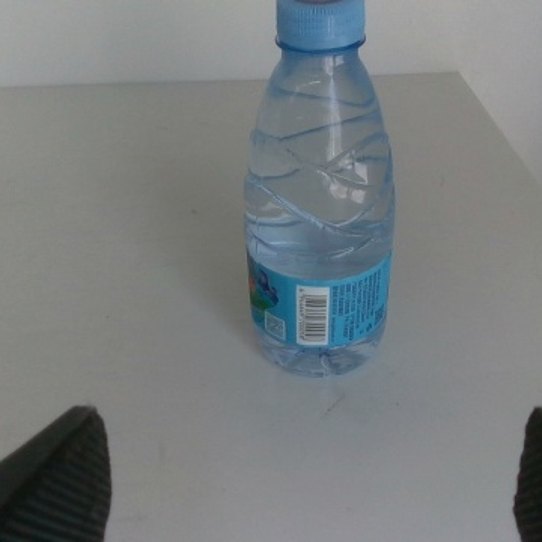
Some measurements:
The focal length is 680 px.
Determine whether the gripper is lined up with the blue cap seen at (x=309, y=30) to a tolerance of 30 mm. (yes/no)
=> no
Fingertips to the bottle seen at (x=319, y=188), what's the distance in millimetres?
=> about 156 mm
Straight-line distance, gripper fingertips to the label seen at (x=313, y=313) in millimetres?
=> about 171 mm
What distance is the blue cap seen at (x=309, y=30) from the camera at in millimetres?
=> about 234 mm
